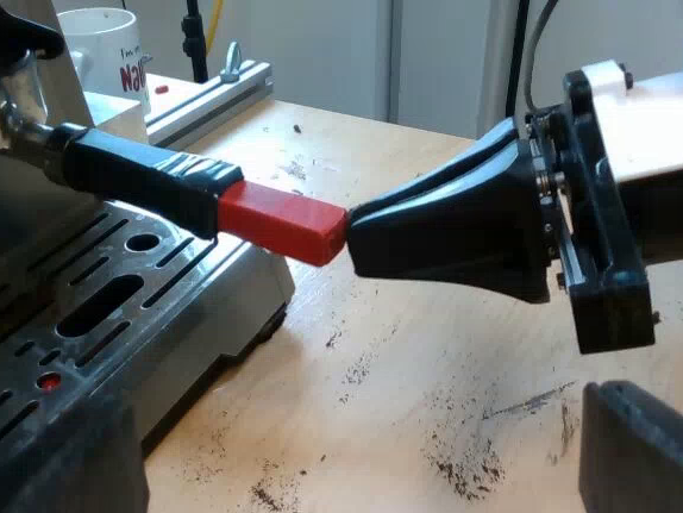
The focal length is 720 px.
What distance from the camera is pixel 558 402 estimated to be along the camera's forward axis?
392 millimetres

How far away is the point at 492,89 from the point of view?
62.56 inches

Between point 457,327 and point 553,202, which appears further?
point 457,327

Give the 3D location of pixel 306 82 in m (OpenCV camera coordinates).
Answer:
(-0.082, -0.407, 1.712)

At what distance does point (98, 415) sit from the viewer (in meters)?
0.105

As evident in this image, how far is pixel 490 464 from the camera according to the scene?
0.357 metres

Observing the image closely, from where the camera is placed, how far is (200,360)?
37.4 cm

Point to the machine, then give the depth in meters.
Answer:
(237, 285), 0.399 meters

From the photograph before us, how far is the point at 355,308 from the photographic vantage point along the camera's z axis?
1.518ft

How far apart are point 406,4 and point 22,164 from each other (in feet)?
4.227

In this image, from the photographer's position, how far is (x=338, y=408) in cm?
38.8

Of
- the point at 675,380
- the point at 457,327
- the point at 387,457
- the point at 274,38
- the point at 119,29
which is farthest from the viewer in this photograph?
the point at 274,38

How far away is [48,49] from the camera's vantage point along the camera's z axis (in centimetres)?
32.9

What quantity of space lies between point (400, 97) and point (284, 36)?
11.65 inches

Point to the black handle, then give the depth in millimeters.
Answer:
[142,171], 284 millimeters

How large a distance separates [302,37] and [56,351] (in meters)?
1.417

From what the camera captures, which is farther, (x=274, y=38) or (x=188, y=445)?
(x=274, y=38)

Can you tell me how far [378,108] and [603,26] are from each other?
19.56 inches

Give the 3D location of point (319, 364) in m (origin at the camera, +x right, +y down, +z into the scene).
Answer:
(-0.013, 0.063, 0.418)
